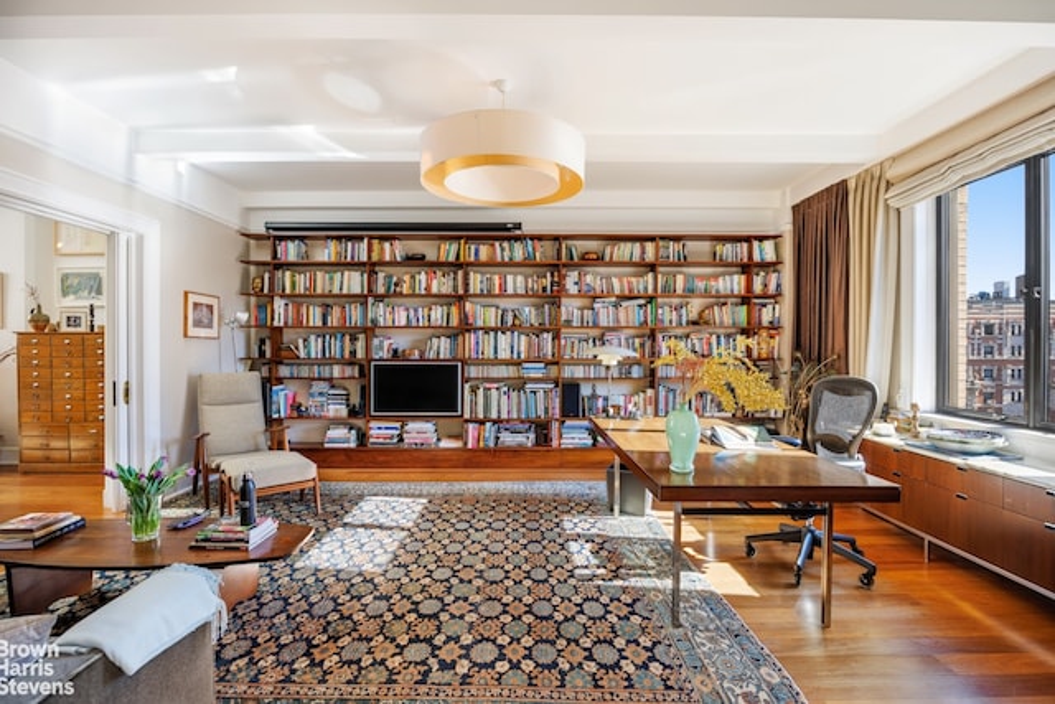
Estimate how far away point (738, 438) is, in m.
2.662
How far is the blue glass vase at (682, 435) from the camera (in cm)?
198.6
